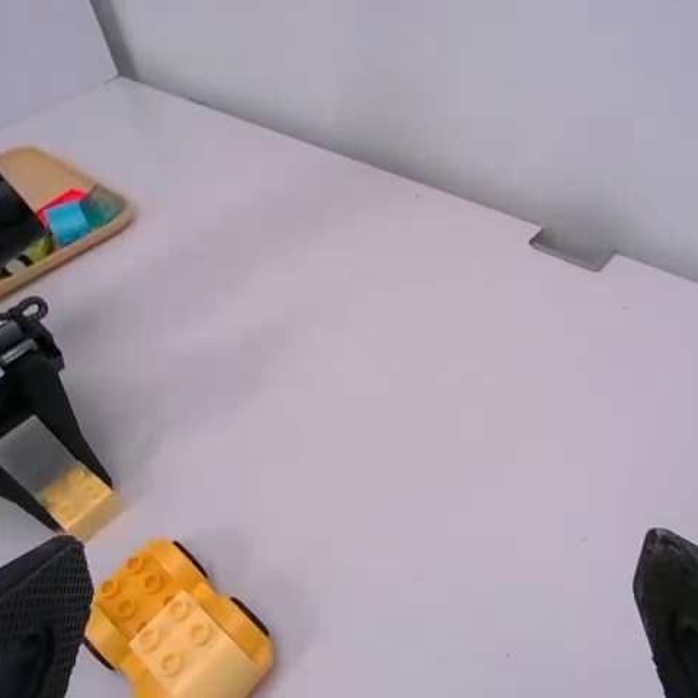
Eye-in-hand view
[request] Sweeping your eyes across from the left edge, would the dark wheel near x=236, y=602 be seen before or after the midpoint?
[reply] before
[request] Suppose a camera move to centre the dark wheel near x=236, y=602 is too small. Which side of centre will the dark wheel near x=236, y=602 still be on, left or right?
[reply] left
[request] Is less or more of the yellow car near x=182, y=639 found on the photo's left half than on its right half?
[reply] more
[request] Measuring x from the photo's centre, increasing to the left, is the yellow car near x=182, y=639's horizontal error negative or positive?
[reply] positive
